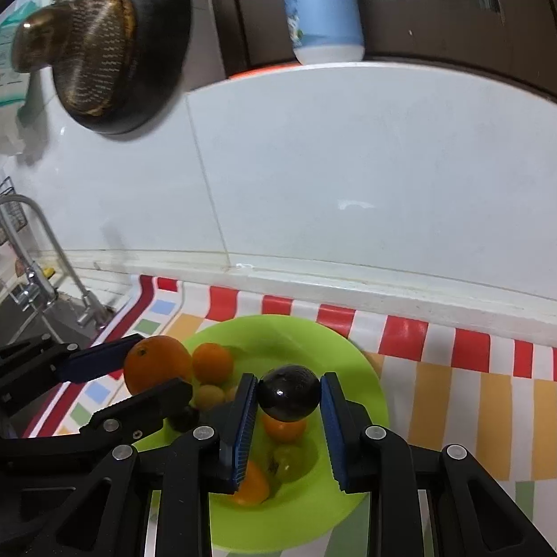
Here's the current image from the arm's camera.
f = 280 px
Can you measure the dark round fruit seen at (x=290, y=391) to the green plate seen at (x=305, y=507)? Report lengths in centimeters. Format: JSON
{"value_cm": 11.0}
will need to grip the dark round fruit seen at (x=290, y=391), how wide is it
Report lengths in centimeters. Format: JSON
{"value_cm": 2.6}
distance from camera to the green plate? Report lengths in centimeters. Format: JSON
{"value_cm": 15.1}
